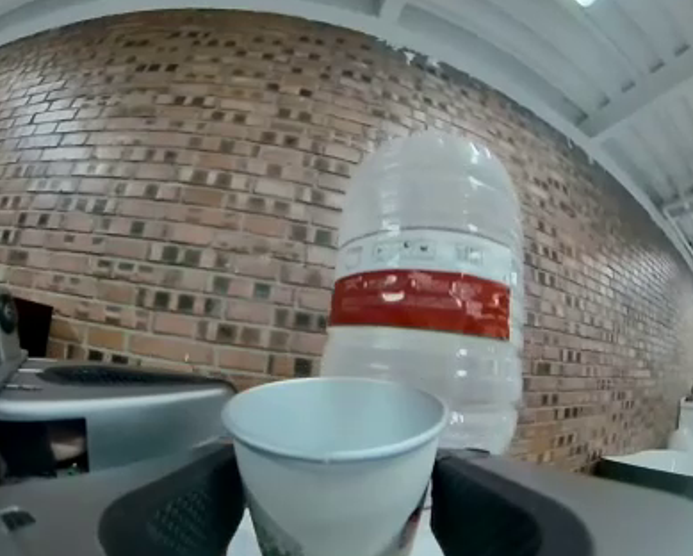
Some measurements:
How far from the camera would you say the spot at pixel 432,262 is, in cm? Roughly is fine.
Its depth is about 23 cm.
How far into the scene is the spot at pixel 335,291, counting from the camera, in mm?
Looks like 301 mm.
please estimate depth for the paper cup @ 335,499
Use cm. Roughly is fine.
It's 5 cm away.
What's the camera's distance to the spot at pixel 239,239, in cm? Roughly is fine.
67 cm from the camera.
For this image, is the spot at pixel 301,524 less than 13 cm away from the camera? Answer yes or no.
Yes
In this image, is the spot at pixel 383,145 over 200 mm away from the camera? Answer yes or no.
Yes
